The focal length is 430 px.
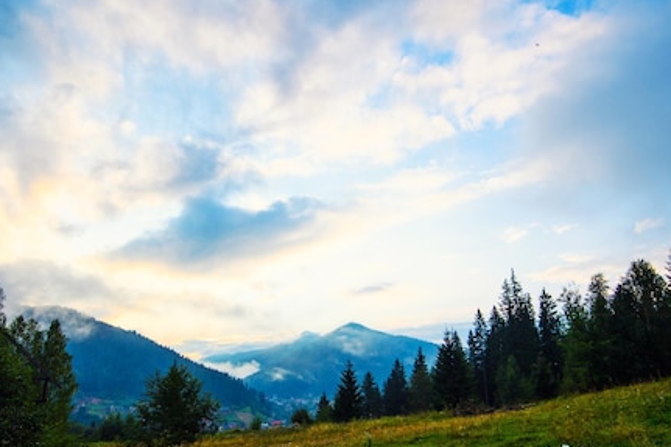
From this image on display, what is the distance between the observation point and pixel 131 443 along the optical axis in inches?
925

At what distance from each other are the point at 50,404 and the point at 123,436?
247 inches

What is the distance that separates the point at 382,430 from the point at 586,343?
36143mm

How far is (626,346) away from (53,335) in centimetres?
5925

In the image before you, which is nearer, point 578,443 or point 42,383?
point 578,443

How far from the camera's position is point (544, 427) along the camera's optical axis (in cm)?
1568

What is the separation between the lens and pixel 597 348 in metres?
48.5

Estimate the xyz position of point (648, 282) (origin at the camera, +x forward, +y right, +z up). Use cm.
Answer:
(7065, 5193, -1014)

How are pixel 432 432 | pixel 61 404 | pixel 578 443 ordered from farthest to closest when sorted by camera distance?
pixel 61 404
pixel 432 432
pixel 578 443

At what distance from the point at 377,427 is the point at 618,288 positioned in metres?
62.2

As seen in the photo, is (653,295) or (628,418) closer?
(628,418)

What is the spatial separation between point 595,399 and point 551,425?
7538mm

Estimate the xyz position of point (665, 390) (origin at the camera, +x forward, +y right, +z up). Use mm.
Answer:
(18178, 14386, -7330)

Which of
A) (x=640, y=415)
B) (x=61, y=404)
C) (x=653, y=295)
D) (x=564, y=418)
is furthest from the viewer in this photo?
(x=653, y=295)

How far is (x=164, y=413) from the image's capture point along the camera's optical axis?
2286cm

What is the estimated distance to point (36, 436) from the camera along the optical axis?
679 inches

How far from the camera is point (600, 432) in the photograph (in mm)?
12348

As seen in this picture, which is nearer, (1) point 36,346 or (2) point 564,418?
(2) point 564,418

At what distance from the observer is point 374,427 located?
29.0 metres

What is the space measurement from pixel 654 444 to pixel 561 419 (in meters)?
7.35

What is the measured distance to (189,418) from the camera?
22.7 m

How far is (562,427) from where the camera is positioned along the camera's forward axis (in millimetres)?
14635

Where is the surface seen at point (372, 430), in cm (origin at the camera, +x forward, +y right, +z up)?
(2649, 241, -1343)
